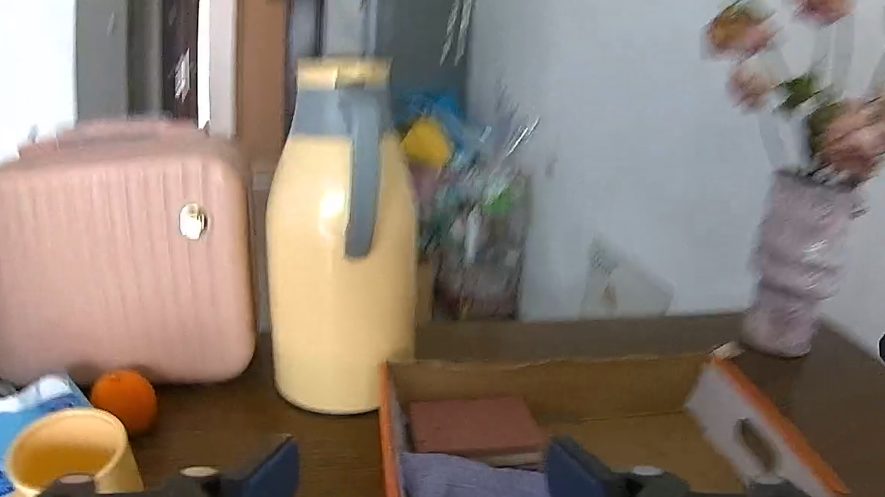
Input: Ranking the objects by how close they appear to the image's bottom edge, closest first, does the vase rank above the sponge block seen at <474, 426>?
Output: No.
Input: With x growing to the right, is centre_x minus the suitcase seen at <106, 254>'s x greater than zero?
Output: Yes.
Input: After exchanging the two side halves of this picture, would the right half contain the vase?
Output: No.
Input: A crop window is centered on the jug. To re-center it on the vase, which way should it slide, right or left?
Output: Right.
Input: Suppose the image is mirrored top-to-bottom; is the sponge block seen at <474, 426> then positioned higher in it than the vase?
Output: Yes.
